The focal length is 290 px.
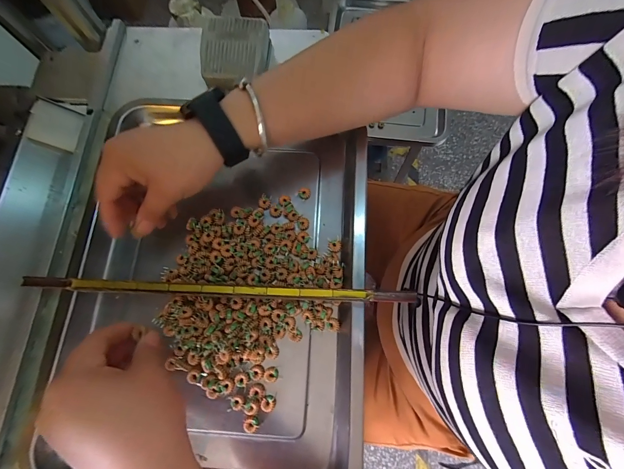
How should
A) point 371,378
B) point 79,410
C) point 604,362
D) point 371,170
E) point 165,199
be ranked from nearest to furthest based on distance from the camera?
1. point 604,362
2. point 79,410
3. point 165,199
4. point 371,378
5. point 371,170

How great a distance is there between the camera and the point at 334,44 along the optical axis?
0.256 metres

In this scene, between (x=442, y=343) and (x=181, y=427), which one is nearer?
(x=181, y=427)

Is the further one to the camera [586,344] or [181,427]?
[181,427]

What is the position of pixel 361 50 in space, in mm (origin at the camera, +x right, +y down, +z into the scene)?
(45, -164, 263)

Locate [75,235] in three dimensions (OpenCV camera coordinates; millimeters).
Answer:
(-262, 1, 324)

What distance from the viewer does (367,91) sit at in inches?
10.91

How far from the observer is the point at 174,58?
1.280ft

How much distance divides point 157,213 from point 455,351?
25.6 cm

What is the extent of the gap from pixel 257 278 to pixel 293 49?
303mm

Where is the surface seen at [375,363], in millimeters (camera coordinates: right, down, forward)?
(98, 200, 456)

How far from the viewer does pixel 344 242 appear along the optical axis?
309mm

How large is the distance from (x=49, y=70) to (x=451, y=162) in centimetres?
128.9

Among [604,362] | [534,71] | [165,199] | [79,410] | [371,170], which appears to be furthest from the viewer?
[371,170]

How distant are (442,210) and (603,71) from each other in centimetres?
31.6

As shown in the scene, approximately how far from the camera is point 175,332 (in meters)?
0.284

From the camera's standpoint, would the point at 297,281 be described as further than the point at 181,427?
Yes

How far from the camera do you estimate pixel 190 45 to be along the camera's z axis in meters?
0.394

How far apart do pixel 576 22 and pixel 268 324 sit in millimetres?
303

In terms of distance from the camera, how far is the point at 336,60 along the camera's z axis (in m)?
0.262

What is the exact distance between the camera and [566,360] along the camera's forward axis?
15.6 centimetres

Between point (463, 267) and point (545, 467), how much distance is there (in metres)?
0.112

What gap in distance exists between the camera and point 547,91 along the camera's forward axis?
18.9 cm
